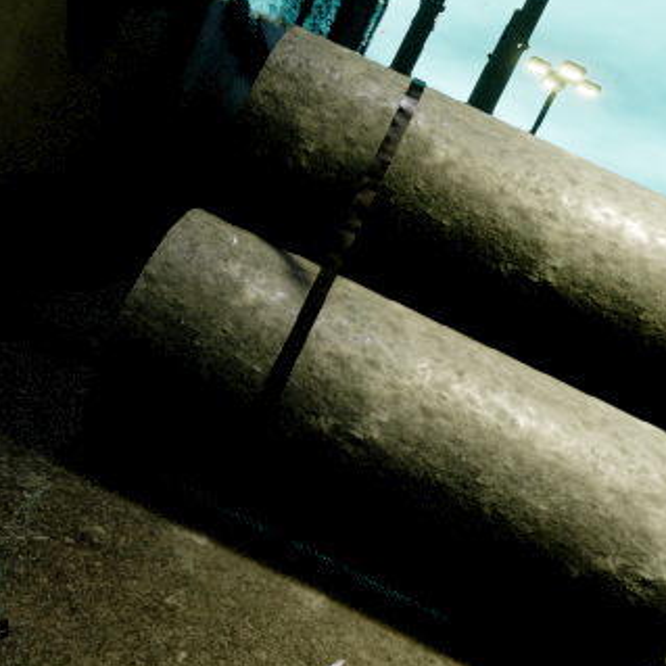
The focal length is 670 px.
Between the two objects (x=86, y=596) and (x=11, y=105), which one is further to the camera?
(x=11, y=105)

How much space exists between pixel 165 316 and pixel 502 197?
107 inches

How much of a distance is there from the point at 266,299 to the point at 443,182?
67.6 inches

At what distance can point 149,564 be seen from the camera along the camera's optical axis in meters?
3.94

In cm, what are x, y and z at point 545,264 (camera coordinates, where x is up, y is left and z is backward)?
(52, -159, -535)

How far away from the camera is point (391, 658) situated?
171 inches

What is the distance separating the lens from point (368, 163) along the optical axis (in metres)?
5.25

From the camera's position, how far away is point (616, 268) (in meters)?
5.39

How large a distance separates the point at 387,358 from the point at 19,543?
2.61 m

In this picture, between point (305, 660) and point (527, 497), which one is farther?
point (527, 497)

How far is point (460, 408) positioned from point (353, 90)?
260 centimetres

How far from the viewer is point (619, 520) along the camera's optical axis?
15.3ft

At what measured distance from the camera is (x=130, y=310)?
4.39 meters

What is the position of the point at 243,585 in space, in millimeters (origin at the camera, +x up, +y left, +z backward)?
(-1634, 595, -4252)

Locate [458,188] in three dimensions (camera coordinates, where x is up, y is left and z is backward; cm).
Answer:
(110, -93, -530)

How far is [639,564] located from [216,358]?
3.10m

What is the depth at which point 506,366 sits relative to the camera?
5148 millimetres

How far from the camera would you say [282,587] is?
448cm

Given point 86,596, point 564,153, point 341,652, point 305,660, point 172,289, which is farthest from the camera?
point 564,153

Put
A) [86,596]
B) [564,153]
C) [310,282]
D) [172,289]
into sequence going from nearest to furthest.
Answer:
[86,596]
[172,289]
[310,282]
[564,153]

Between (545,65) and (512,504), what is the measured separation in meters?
21.3

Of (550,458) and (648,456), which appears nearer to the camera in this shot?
(550,458)

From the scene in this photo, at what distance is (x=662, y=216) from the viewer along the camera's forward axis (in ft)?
18.5
